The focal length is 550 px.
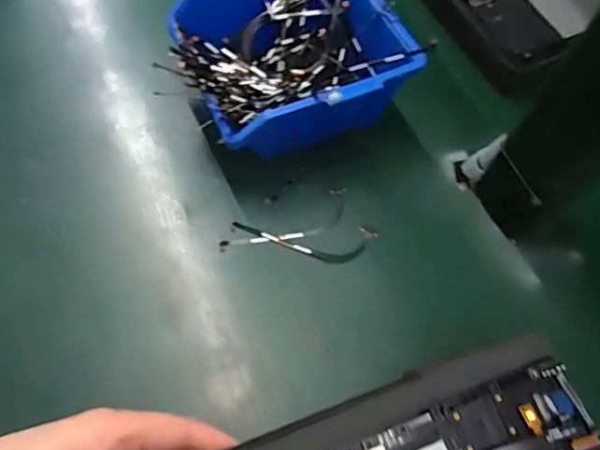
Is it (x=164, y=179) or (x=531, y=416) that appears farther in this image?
(x=164, y=179)

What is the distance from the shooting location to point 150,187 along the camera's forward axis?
1.105 ft

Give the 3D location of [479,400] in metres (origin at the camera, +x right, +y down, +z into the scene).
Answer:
(0.079, 0.078, 0.240)

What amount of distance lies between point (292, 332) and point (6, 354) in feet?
0.50

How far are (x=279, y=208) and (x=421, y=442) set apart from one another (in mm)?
162

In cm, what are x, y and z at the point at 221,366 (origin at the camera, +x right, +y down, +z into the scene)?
(-4.2, 7.6, 28.9)

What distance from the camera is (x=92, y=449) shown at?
205 mm

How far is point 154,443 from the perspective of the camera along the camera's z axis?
0.739ft

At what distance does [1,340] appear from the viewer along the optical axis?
0.29 m

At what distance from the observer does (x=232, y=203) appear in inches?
13.27

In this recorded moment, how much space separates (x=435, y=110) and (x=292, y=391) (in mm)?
265

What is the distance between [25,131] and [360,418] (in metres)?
0.28

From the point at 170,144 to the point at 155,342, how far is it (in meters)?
0.13

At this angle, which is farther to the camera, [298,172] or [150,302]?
[298,172]

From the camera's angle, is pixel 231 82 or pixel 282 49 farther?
pixel 282 49

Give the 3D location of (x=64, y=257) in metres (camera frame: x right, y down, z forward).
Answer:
(-0.137, 0.019, 0.315)

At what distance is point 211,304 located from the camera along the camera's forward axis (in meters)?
0.30

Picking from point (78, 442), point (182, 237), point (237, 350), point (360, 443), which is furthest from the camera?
point (182, 237)

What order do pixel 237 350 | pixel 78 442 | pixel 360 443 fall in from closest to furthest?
1. pixel 78 442
2. pixel 360 443
3. pixel 237 350

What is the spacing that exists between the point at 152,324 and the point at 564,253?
0.809 feet

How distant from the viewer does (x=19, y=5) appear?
40.3 centimetres

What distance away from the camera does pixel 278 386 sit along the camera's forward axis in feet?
0.95

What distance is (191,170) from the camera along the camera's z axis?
13.49 inches
